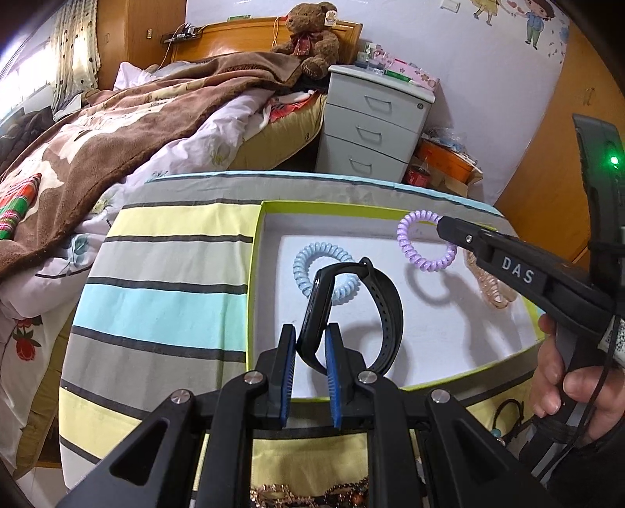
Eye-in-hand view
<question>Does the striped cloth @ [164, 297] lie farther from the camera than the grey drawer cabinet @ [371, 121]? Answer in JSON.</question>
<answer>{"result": false}</answer>
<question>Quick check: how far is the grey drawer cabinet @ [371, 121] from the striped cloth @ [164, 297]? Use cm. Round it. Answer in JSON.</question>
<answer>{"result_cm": 91}</answer>
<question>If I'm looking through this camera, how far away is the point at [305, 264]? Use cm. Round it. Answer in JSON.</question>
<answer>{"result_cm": 19}</answer>
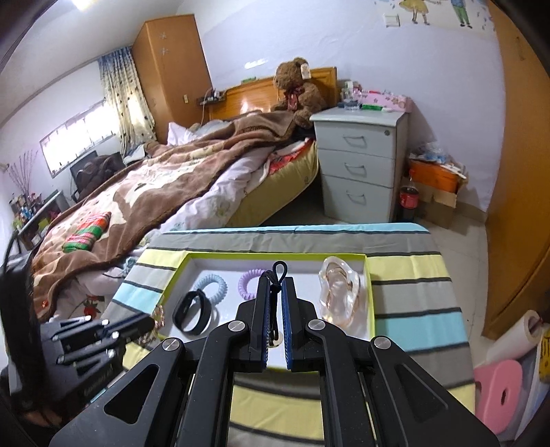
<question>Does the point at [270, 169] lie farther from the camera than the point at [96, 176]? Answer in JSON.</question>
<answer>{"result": false}</answer>
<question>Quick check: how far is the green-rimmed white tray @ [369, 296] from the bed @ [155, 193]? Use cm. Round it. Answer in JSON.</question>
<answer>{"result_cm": 84}</answer>
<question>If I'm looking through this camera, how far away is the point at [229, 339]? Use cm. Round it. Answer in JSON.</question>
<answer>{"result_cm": 7}</answer>
